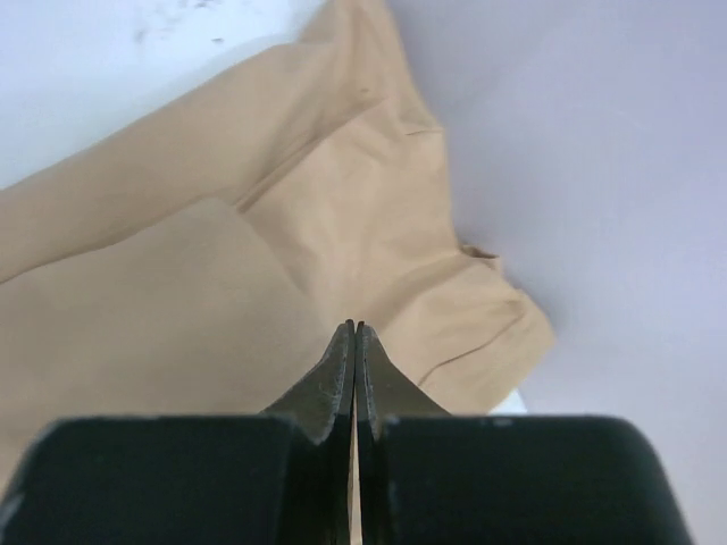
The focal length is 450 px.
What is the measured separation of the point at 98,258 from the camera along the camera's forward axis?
173 millimetres

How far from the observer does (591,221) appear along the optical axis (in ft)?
0.826

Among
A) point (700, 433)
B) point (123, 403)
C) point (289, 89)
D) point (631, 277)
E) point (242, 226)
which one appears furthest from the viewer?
point (700, 433)

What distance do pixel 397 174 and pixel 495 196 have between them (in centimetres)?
6.7

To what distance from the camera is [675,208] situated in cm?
22.2

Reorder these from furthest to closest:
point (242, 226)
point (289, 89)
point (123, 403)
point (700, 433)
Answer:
point (700, 433), point (289, 89), point (242, 226), point (123, 403)

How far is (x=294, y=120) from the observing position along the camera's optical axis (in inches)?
9.29

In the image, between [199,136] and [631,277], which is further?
[631,277]

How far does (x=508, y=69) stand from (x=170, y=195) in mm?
186

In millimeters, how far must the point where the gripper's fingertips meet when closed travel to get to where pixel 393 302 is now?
113

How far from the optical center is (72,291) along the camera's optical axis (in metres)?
0.166

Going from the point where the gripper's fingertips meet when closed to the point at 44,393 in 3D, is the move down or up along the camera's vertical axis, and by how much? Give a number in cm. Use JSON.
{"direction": "down", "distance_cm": 2.2}

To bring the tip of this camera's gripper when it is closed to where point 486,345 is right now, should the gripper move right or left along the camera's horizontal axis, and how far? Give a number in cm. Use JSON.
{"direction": "right", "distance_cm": 8.4}

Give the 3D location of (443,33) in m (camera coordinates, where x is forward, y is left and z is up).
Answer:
(0.252, -0.047, 0.137)

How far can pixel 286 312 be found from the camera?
20.7 centimetres

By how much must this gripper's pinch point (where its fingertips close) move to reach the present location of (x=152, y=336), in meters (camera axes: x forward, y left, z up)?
(0.029, 0.082, -0.005)

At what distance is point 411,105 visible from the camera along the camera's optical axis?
0.912 ft

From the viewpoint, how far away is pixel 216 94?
0.216 meters

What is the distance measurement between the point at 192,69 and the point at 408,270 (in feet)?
0.525

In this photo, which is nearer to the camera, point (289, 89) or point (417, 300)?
point (289, 89)

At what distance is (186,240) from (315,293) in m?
0.066

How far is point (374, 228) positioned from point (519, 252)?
10.3 centimetres

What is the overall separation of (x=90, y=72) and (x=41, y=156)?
46mm

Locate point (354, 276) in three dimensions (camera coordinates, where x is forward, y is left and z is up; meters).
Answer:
(0.247, 0.004, -0.002)

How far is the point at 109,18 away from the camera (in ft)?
0.660

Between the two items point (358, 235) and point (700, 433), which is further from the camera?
point (700, 433)

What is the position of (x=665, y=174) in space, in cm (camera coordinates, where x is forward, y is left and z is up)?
(21.7, -15.0, 4.9)
